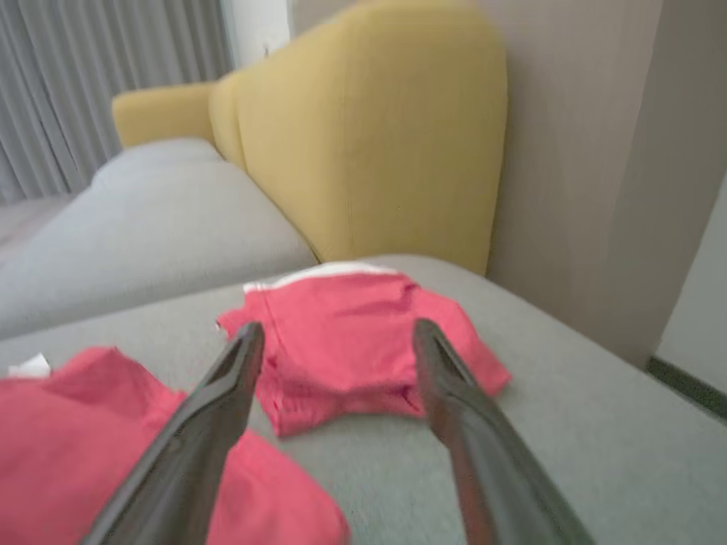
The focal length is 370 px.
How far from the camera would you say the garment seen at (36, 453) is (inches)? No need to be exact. 6
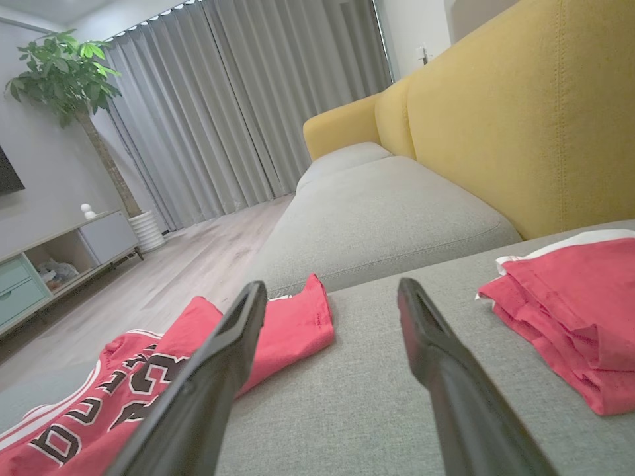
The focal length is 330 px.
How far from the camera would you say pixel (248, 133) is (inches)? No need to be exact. 141
